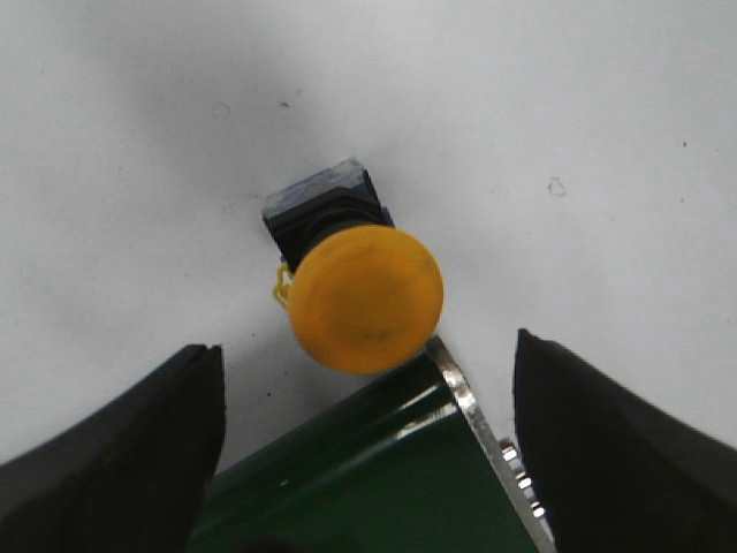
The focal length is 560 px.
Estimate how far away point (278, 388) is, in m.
0.222
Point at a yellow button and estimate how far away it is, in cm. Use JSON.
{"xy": [366, 288], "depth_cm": 13.4}
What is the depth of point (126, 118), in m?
0.178
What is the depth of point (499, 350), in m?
0.240
